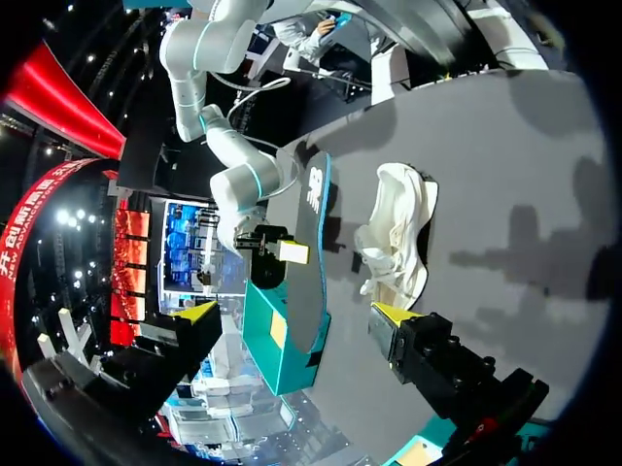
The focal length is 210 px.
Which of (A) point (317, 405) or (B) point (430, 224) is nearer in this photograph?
(B) point (430, 224)

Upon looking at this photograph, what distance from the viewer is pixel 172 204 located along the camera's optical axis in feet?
16.20

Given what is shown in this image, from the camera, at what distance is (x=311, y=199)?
0.837ft

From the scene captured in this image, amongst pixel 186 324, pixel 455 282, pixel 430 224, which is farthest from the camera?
pixel 430 224

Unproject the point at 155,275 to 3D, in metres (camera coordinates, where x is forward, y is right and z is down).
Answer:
(4.902, -4.417, 1.283)

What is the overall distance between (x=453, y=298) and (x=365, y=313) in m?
0.22

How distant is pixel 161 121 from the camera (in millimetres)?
1704

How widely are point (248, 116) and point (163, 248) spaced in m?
4.67

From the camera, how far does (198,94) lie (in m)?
0.42

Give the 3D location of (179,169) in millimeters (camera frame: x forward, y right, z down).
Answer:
(2044, -1480, -749)

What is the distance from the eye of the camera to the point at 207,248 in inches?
218.08

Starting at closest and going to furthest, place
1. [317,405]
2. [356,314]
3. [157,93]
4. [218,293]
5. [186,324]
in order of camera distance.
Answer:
[186,324] < [356,314] < [317,405] < [157,93] < [218,293]

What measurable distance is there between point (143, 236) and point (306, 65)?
5.93 metres

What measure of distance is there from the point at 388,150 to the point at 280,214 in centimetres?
58.0

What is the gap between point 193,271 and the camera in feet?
17.72

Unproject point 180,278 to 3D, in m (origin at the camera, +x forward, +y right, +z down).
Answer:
(5.197, -3.650, 1.354)

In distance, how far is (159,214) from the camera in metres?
4.90

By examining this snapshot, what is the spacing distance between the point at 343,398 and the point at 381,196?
55.2cm

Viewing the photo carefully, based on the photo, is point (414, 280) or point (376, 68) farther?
point (376, 68)

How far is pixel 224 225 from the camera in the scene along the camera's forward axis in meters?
0.46

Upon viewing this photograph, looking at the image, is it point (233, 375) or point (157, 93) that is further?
point (233, 375)

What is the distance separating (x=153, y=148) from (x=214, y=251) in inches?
163.04

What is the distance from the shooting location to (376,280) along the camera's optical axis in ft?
1.10
